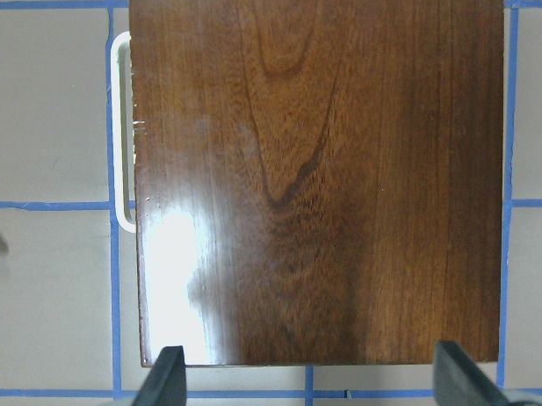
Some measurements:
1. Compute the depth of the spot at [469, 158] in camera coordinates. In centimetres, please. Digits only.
29
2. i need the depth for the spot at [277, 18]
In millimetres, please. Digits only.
283
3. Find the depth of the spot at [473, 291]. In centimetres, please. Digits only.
29
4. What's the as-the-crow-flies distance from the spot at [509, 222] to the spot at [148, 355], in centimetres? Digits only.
44
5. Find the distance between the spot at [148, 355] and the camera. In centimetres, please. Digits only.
29
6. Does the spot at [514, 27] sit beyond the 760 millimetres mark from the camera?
No.
